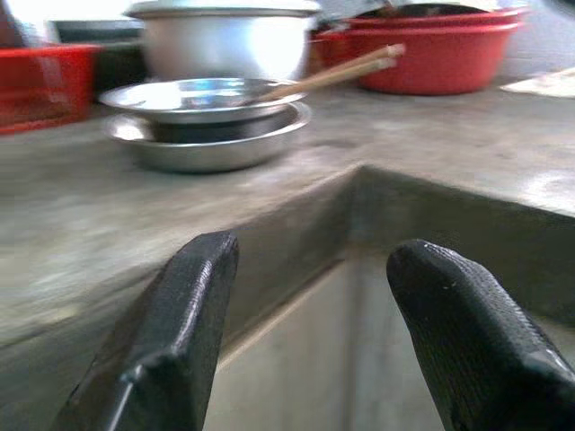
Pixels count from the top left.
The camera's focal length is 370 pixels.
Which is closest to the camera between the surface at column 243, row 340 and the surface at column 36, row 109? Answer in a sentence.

From the camera's viewpoint, the closer of the surface at column 243, row 340 and the surface at column 36, row 109 is the surface at column 243, row 340.

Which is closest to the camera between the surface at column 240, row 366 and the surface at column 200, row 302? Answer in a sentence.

From the camera's viewpoint, the closer of the surface at column 240, row 366 and the surface at column 200, row 302 is the surface at column 200, row 302.

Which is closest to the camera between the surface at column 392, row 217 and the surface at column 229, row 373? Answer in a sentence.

From the camera's viewpoint, the closer of the surface at column 392, row 217 and the surface at column 229, row 373 is the surface at column 229, row 373.

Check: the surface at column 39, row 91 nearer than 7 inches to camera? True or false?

false

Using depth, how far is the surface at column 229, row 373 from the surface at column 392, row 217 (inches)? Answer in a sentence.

In the real scene, the surface at column 229, row 373 and the surface at column 392, row 217 are separated by 6.6 inches, point to point.

